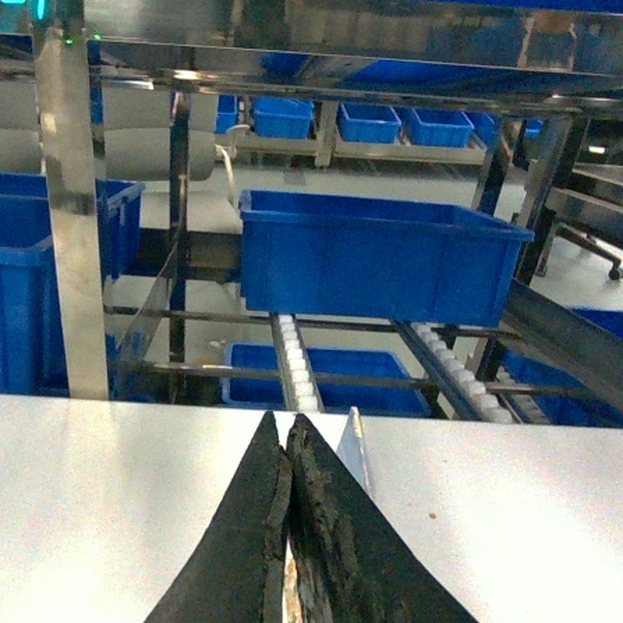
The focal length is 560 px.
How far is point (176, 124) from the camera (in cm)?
104.0
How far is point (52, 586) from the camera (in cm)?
36.0
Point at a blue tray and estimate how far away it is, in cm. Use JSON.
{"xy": [321, 254], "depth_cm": 86.6}
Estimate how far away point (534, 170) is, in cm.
103.6
